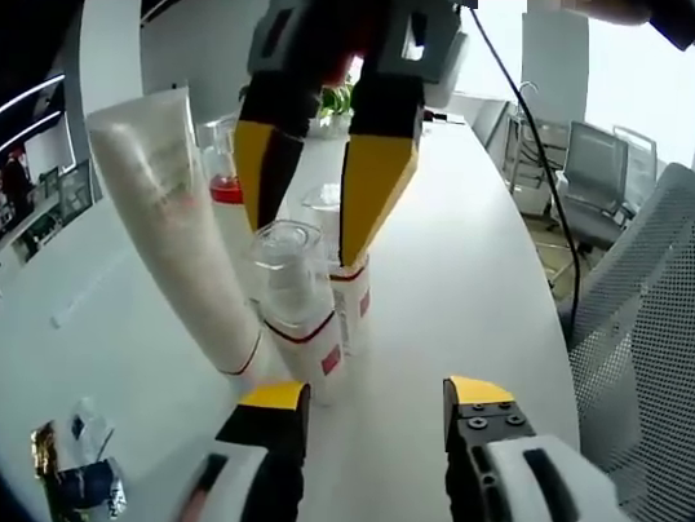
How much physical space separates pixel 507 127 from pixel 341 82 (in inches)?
86.36

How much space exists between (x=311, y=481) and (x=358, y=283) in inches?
4.84

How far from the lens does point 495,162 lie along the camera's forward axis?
6.146 feet

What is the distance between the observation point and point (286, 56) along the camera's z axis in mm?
83

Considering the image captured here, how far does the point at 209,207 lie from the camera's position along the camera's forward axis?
12.3 centimetres

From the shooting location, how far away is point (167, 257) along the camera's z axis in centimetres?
9.4

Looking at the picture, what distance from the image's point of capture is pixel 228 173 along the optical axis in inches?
5.32

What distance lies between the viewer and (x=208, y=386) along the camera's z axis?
171mm

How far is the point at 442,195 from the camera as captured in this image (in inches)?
16.15

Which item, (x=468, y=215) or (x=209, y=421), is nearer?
(x=209, y=421)

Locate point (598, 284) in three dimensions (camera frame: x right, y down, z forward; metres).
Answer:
(0.225, 0.023, 0.166)

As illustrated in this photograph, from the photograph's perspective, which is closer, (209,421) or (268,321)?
(268,321)

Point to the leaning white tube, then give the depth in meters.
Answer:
(172, 226), 0.094 meters

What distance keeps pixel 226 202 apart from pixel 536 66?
7.960 ft

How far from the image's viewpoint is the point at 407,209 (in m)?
0.373

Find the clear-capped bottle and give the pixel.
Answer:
(292,290)

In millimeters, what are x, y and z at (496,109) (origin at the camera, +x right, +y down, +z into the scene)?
(557, -579, 803)

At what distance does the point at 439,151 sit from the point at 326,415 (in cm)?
66.8

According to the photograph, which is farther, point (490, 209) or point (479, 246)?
point (490, 209)

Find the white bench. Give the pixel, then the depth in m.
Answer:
(464, 269), 0.262 m
